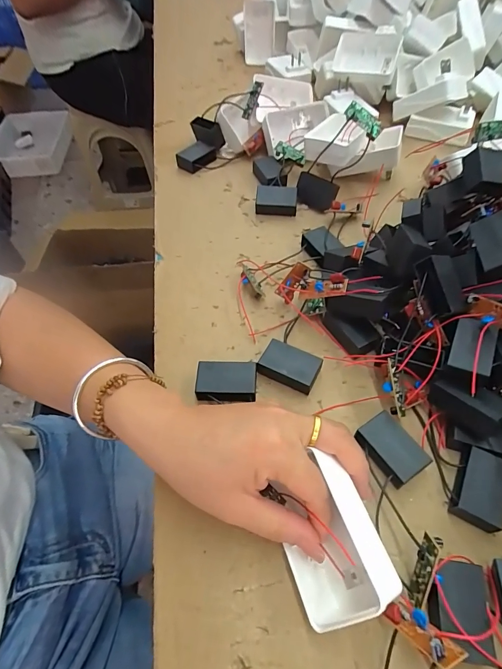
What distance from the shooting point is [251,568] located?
216 mm

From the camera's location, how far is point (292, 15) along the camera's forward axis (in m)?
0.70

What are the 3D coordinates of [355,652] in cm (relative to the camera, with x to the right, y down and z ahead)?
(6.0, 18.2, 18.8)

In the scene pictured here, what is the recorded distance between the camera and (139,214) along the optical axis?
4.371 feet

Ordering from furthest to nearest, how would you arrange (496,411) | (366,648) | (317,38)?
(317,38)
(496,411)
(366,648)

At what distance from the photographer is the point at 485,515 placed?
0.21 metres

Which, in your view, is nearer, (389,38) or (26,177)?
(389,38)

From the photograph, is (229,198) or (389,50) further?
(389,50)

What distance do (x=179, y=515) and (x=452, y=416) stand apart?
0.20 m

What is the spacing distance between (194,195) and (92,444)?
330 mm

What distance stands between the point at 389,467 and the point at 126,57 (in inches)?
55.28

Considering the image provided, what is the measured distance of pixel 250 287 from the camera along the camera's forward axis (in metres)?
0.36

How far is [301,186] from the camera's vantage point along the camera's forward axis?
0.45m

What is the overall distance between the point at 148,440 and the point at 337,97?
59.0 centimetres

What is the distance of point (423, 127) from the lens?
1.756 ft

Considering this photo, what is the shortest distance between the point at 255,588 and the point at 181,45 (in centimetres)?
105.5

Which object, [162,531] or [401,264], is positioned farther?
[401,264]

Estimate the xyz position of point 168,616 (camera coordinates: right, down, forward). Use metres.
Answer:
(-0.049, 0.170, 0.205)

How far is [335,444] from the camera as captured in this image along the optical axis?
0.669 feet

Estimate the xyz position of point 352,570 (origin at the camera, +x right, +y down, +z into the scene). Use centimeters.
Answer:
(6.1, 14.2, 20.0)

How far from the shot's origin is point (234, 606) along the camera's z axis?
0.20 m

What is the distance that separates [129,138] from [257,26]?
2.785 feet

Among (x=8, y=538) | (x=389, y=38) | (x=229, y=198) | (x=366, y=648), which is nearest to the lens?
(x=366, y=648)
